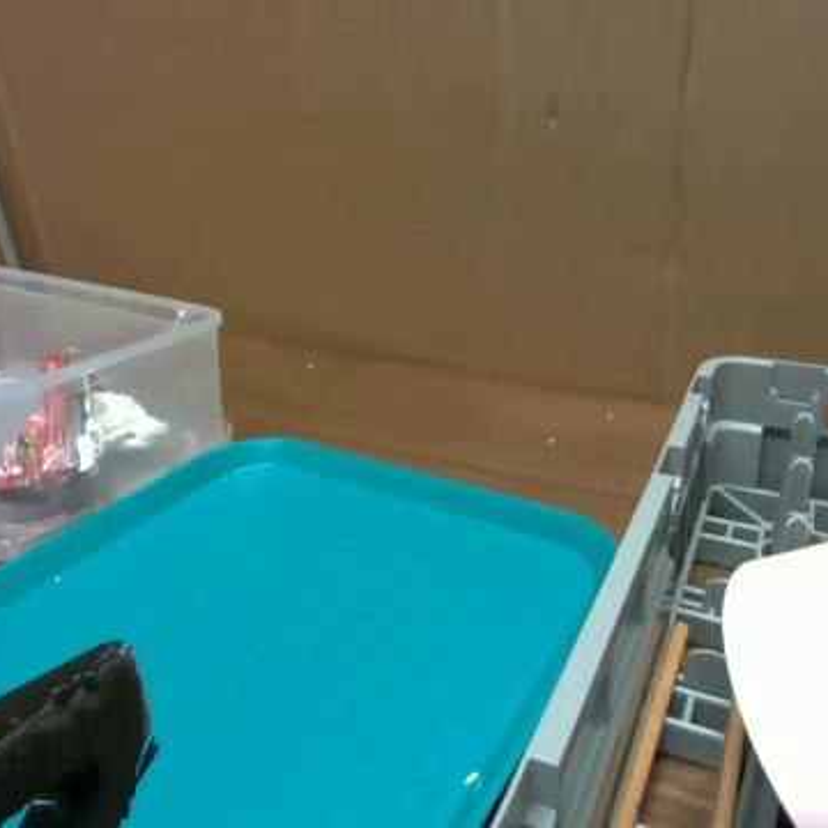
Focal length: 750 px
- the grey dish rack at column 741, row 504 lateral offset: Right 5.7 in.
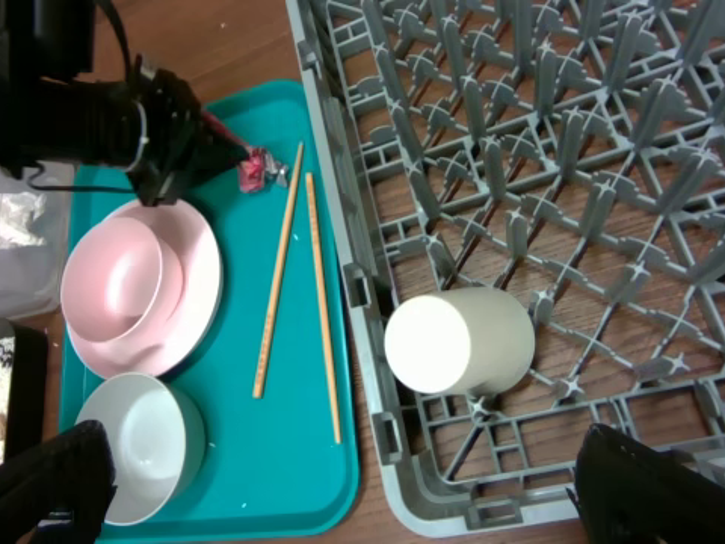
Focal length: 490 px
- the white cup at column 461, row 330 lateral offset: Right 2.6 in.
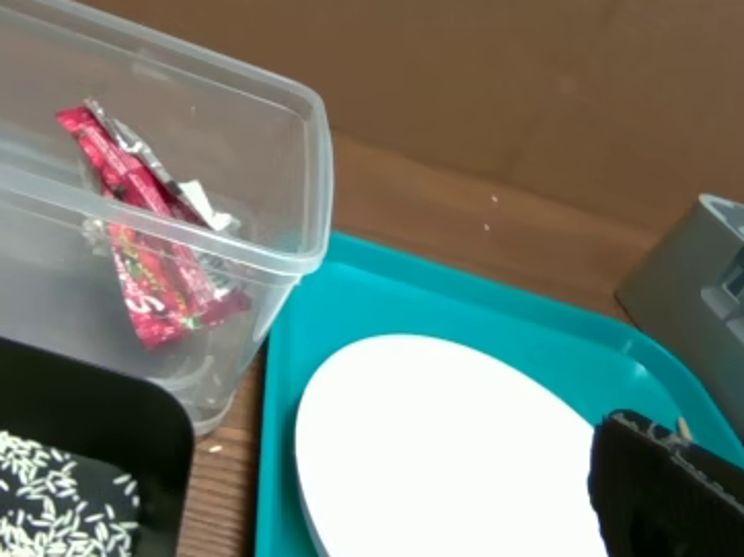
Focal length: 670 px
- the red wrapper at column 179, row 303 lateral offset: Left 1.4 in.
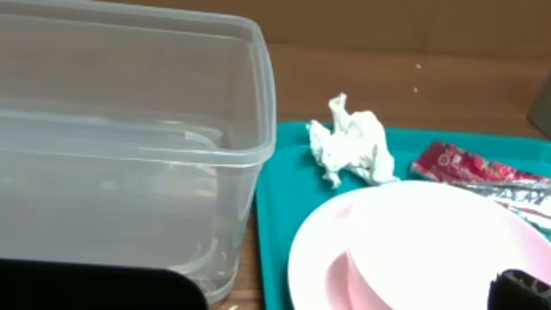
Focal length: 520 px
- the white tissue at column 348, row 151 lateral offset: Right 3.2 in.
